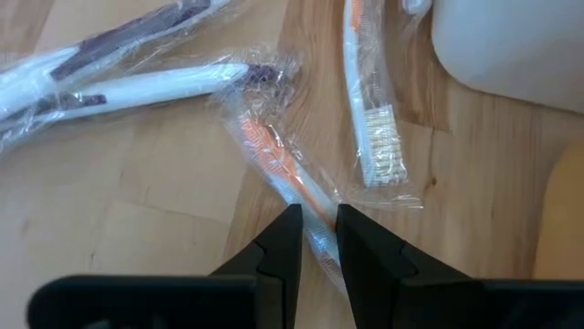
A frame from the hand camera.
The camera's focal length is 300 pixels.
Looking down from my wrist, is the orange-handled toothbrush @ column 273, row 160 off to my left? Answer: Yes
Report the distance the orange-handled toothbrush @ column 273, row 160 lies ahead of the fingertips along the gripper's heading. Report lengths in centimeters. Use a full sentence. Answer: Depth-wise, along the approach, the orange-handled toothbrush @ column 273, row 160 lies in front of the fingers by 0.7 cm.
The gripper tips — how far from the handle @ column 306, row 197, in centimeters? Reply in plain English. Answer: Straight-line range from the fingertips to the handle @ column 306, row 197: 0.9 cm.
